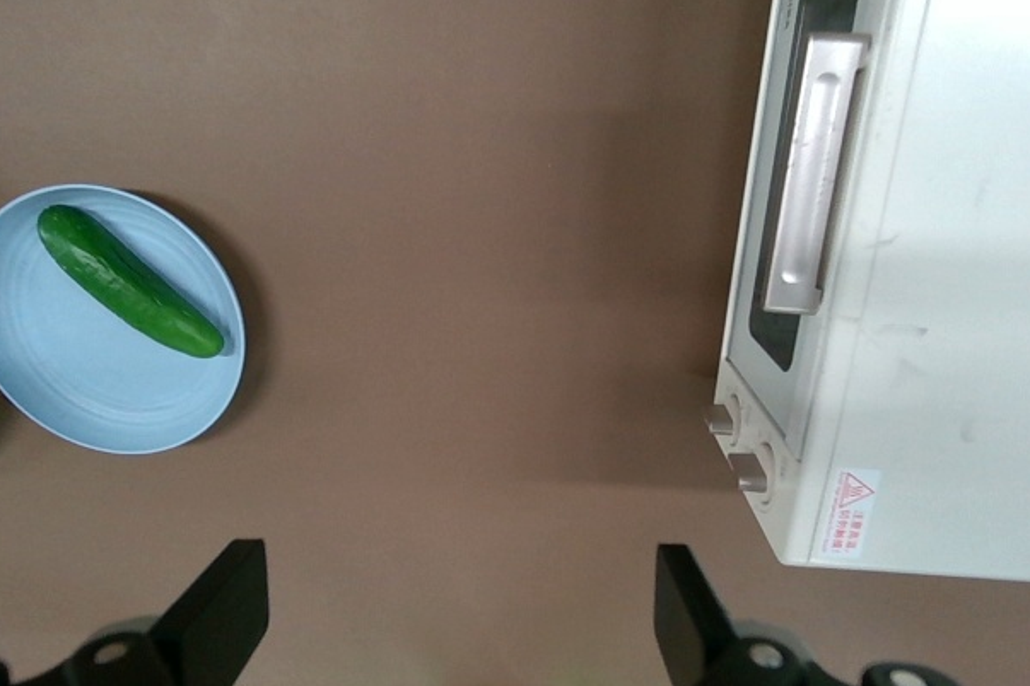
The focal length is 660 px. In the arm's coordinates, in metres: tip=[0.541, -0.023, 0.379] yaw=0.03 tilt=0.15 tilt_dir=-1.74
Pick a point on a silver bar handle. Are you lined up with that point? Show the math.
Silver bar handle: at (832, 62)
Spot straight below the gripper: (518, 251)
Offset right in the picture ≈ 0.154 m
Offset up in the picture ≈ 0.120 m
Picture right, in the arm's axes = (cos(yaw), sin(yaw)) = (cos(0.03), sin(0.03)) = (1.000, 0.030)
Picture up, in the arm's axes = (-sin(yaw), cos(yaw)) = (-0.030, 1.000)
Move = offset right × picture right + offset up × picture up = 0.154 × (1.000, 0.030) + 0.120 × (-0.030, 1.000) = (0.150, 0.125) m
Goal = tip + move = (0.541, -0.023) + (0.150, 0.125) = (0.691, 0.102) m
Distance to move = √(0.150² + 0.125²) = 0.195 m
Lined up (within 0.02 m)? 0.195 ≥ 0.02, so no
